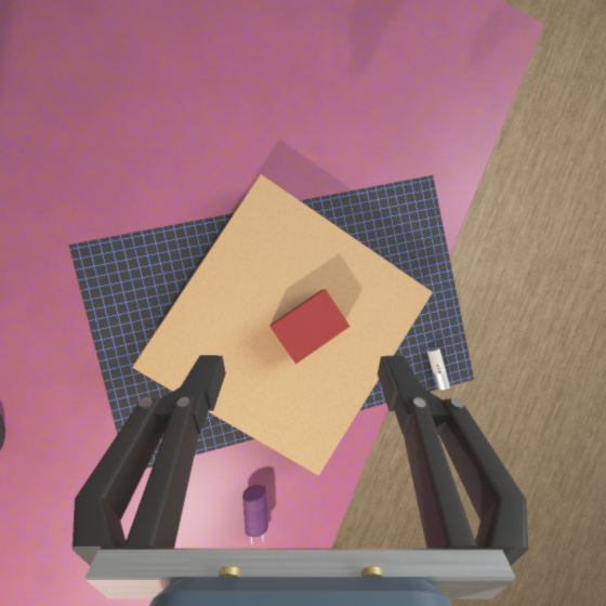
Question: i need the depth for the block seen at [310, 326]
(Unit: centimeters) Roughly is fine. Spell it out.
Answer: twenty-six centimetres

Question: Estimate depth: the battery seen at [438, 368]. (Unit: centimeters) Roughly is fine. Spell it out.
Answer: thirty-three centimetres

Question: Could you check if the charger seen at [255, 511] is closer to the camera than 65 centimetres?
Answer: yes

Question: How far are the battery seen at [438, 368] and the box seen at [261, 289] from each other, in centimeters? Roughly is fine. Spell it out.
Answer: twenty-three centimetres

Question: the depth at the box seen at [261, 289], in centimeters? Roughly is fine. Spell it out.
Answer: twenty-eight centimetres

